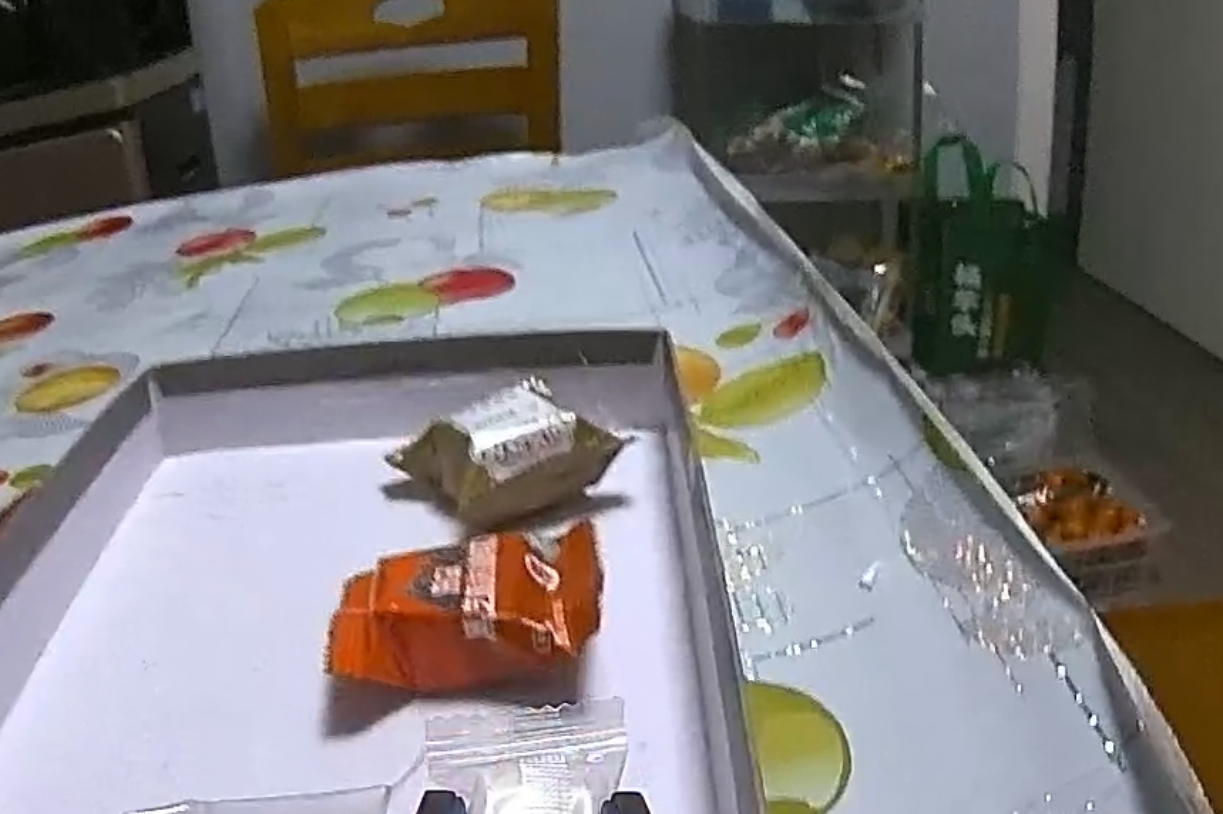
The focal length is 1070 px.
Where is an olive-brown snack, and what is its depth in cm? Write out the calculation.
Position in the image: (510, 453)
Endpoints: (481, 401), (537, 513)
Size in the image = √((537 - 481)² + (513 - 401)²) = 125 px
Real size ≈ 3.9 cm
Distance from the camera = focal length × real size / size in the image = 1070 × 3.9 / 125 = 33.4 cm
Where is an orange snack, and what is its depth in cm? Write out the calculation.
Position in the image: (474, 609)
Endpoints: (327, 647), (601, 587)
Size in the image = √((601 - 327)² + (647 - 587)²) = 280 px
Real size ≈ 6.8 cm
Distance from the camera = focal length × real size / size in the image = 1070 × 6.8 / 280 = 26.0 cm
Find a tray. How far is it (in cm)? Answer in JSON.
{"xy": [47, 531], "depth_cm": 30.3}
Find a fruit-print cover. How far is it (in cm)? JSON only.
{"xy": [303, 275], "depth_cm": 58.0}
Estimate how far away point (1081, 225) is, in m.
2.62
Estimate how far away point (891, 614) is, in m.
0.26
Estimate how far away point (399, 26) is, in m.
1.34
